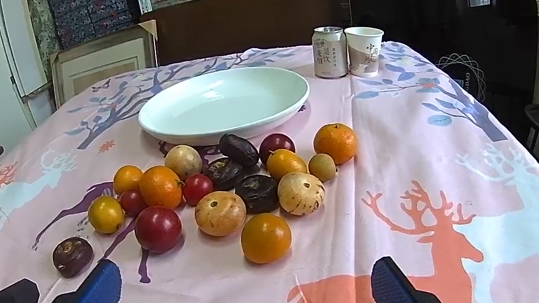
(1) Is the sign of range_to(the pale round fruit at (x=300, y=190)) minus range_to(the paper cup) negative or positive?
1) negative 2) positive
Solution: 1
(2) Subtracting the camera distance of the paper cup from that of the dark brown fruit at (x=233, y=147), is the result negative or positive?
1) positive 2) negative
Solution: 2
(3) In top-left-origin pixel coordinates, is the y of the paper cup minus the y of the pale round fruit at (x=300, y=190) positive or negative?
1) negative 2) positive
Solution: 1
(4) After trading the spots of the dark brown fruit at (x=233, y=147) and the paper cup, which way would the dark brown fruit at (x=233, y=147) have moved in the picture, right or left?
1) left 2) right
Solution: 2
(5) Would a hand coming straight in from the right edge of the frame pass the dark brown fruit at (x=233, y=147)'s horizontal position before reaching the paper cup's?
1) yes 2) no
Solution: 2
